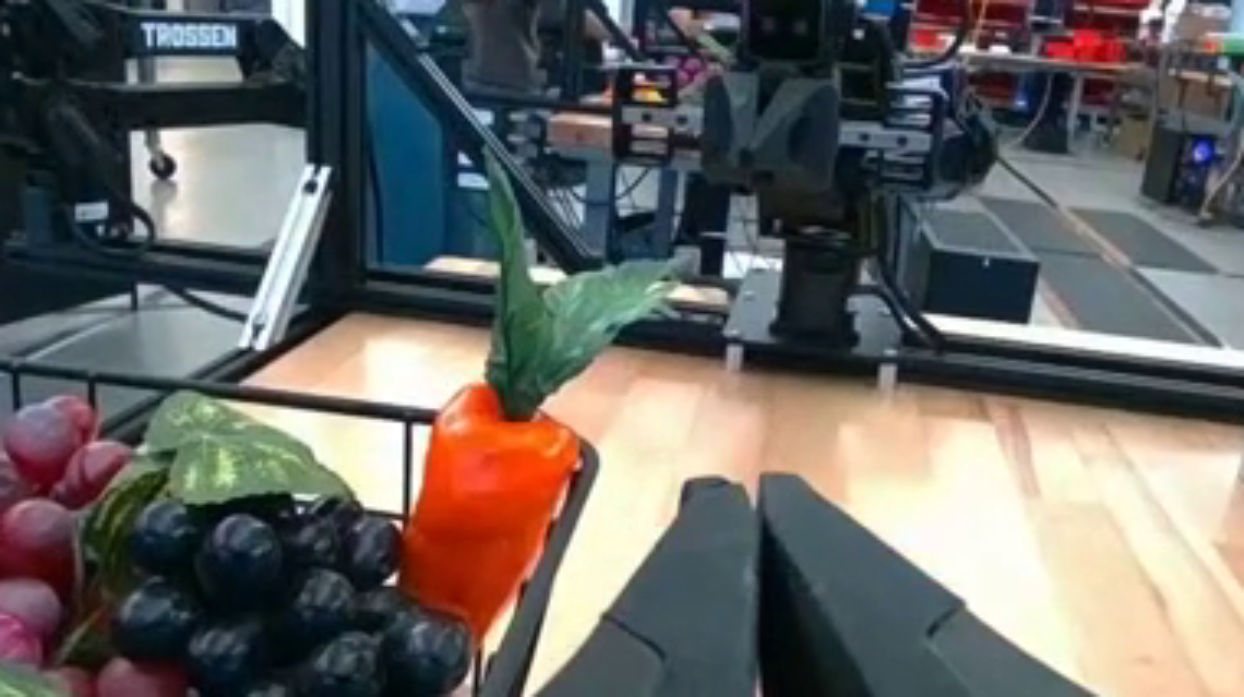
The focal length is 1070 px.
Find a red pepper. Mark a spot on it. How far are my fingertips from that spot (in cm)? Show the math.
Where the fingertips would meet: at (753, 541), depth ≈ 10.9 cm
Red pepper: at (499, 466), depth ≈ 28.7 cm
Ahead = object depth − fingertip depth = 28.7 − 10.9 = 17.8 cm
Right of the fingertips ≈ -5.1 cm
Down from the fingertips ≈ 1.0 cm
Distance = √(ahead² + right² + down²) = √(17.8² + (-5.1)² + 1.0²) = 18.5 cm
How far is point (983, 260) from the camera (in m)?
2.460
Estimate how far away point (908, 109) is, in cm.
68.2
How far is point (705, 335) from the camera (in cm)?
79.9
